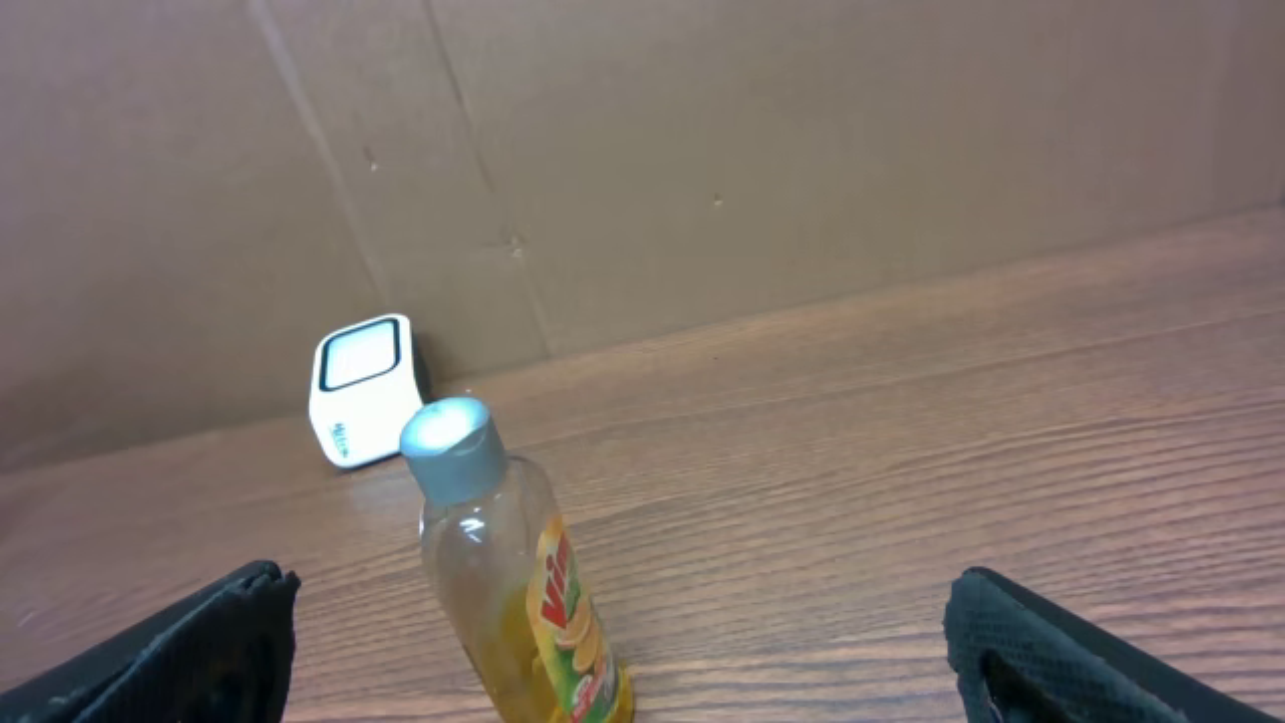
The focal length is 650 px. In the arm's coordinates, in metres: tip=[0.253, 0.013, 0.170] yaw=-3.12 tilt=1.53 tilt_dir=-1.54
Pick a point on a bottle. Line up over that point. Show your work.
Bottle: pixel (496, 555)
Going straight down, the gripper lands: below the image
Offset right in the image ~ -0.067 m
Offset up in the image ~ 0.097 m
Image right, in the arm's axes = (cos(yaw), sin(yaw)) = (cos(-3.12), sin(-3.12)) = (-1.000, -0.022)
Image up, in the arm's axes = (-sin(yaw), cos(yaw)) = (0.022, -1.000)
Move = offset right * image right + offset up * image up = -0.067 * (-1.000, -0.022) + 0.097 * (0.022, -1.000) = (0.069, -0.096) m
New position = tip + move = (0.253, 0.013) + (0.069, -0.096) = (0.322, -0.083) m
Distance to move = sqrt(0.069**2 + (-0.096)**2) = 0.118 m
Lined up to begin with (within 0.02 m)? 0.118 >= 0.02, so no
